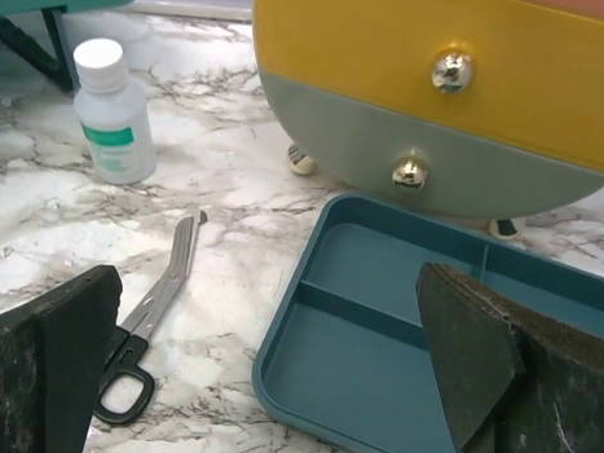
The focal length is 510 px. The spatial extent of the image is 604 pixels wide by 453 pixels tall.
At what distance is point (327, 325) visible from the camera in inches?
12.39

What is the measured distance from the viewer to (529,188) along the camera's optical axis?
0.307 meters

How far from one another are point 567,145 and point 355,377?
17.4cm

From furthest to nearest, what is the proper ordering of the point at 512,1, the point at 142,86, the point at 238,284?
the point at 142,86 > the point at 238,284 > the point at 512,1

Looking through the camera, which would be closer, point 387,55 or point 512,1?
point 512,1

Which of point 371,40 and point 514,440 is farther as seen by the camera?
point 371,40

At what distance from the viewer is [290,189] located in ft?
1.245

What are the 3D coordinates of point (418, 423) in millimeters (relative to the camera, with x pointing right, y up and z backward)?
(64, -109, -285)

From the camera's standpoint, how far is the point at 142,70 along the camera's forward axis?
1.464 feet

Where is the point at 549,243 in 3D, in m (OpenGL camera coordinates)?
(0.179, -0.013, -0.373)

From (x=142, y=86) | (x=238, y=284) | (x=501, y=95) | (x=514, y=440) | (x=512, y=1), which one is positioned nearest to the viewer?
(x=514, y=440)

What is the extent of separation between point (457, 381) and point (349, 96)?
0.695 feet

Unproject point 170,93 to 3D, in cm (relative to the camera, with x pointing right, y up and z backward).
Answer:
(-11.3, 11.4, -43.1)

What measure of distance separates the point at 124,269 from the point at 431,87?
21.7cm

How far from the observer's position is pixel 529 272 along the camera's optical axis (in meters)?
0.340

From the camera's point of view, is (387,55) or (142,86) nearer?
(387,55)

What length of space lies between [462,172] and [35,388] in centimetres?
27.0

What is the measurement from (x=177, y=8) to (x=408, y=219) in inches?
13.65

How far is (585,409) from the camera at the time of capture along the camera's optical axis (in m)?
0.069

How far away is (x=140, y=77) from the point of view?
1.446ft

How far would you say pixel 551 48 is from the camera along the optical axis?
0.241 meters

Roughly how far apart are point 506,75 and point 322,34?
98 millimetres

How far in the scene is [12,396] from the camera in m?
0.090
